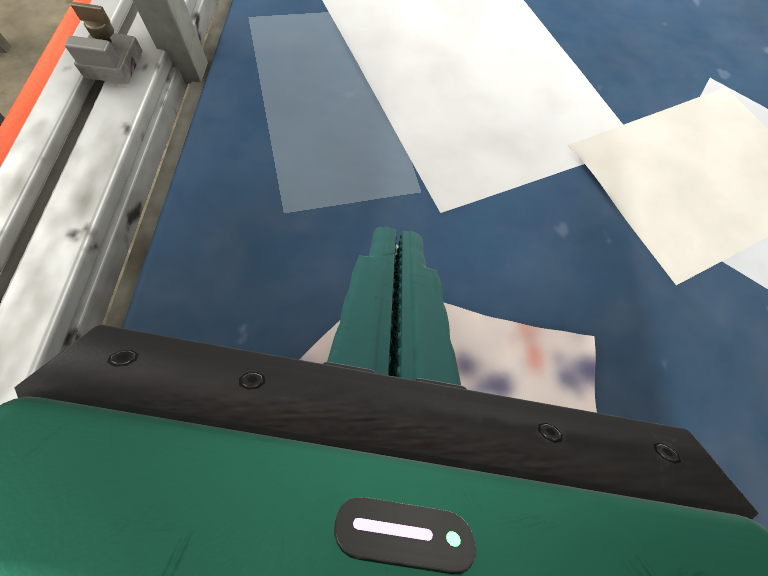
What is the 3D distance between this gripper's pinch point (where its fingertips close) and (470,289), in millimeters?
95

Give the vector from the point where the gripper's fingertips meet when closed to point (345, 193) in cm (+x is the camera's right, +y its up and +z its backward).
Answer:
(-3.6, 5.4, -9.1)

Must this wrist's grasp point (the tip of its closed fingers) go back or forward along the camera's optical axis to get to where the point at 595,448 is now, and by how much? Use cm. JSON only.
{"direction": "back", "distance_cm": 13.5}

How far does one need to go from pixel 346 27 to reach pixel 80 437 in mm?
415

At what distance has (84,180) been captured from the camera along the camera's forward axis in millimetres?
275

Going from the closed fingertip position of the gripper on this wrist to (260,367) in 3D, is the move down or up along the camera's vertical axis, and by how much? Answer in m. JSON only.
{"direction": "down", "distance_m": 0.037}

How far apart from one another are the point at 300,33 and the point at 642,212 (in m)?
0.348

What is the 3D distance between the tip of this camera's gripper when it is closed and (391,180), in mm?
120

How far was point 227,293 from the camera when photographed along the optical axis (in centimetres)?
26.0

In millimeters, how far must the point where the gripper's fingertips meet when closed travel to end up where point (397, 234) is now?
85

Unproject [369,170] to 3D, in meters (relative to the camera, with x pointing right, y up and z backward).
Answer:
(-0.012, 0.096, -0.308)

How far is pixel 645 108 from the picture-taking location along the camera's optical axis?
0.368 meters

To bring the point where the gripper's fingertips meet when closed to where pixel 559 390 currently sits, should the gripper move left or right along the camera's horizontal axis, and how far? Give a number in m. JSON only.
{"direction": "right", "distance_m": 0.113}

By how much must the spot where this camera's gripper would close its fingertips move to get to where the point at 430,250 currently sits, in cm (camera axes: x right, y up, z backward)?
(2.9, 0.8, -8.0)

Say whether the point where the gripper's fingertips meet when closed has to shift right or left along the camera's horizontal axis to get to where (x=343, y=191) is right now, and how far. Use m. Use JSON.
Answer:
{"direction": "left", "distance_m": 0.038}

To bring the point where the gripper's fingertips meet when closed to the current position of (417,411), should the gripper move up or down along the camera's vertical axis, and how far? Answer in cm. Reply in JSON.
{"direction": "down", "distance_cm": 4.5}

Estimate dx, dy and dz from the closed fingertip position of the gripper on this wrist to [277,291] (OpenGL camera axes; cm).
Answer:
(-8.0, -2.3, -5.6)

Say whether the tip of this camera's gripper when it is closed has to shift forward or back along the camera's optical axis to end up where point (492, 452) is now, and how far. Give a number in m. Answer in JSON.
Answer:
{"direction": "back", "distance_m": 0.140}

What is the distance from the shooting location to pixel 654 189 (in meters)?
0.329
